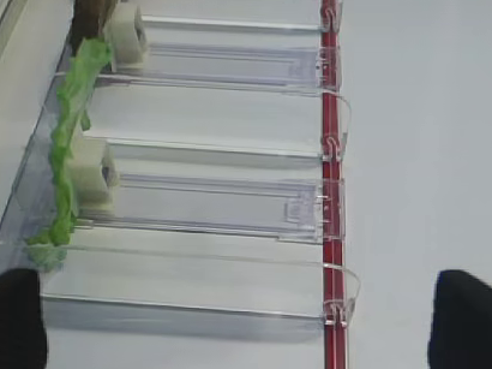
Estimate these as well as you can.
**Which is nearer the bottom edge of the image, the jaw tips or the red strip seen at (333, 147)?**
the jaw tips

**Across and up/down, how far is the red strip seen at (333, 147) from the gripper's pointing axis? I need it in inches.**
right by 2.3, down by 1.9

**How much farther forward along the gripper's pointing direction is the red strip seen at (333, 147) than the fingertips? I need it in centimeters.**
23.9

